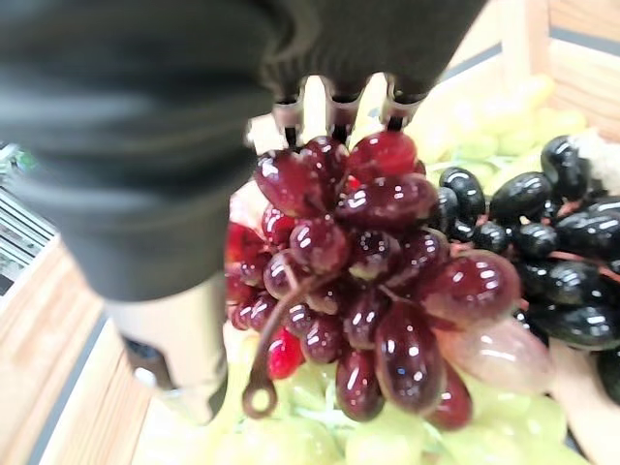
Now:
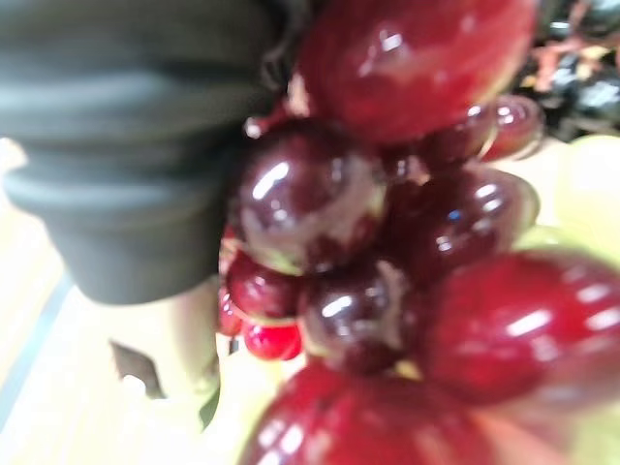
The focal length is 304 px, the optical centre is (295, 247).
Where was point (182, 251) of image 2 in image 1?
on the gripper
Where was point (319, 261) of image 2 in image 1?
on the gripper
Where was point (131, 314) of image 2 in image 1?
on the gripper
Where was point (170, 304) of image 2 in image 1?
on the gripper
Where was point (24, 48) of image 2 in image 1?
on the gripper
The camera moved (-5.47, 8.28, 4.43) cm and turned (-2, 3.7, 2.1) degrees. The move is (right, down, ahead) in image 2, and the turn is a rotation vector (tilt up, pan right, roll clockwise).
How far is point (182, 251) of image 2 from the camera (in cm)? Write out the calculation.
Match in image 1: it moves with the camera, so can't triangulate
Estimated depth ~ 6.1 cm
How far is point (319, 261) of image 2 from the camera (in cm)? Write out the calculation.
Match in image 1: it moves with the camera, so can't triangulate
Estimated depth ~ 6.5 cm
